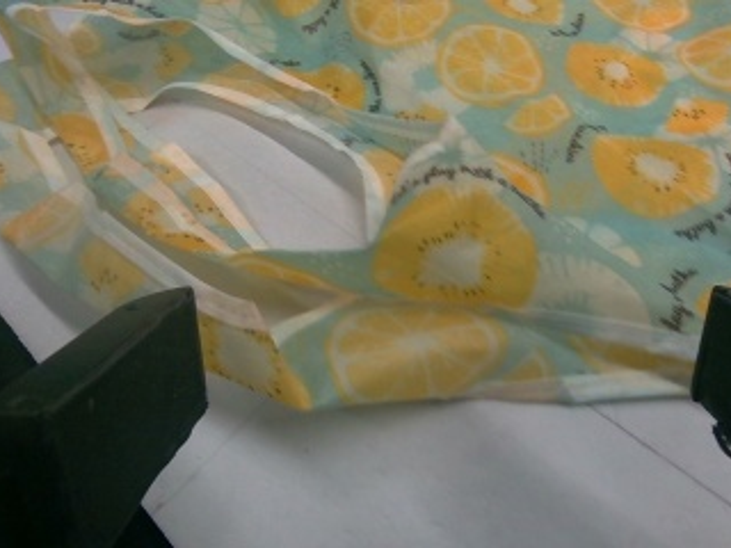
- Could you estimate how far the point at column 129, row 501 is from the camera?
- 6.9 cm or so.
- Taking depth into account, what's the distance between the bag at pixel column 467, row 250 and the point at column 74, row 259?
- Close to 12.1 cm.
- Which one is less deep in the scene, the bag at pixel column 467, row 250 or the point at column 7, row 375?
- The bag at pixel column 467, row 250 is closer.
- How far is the point at column 521, row 163 from me, looking through this camera?
- 19.9 cm or so.
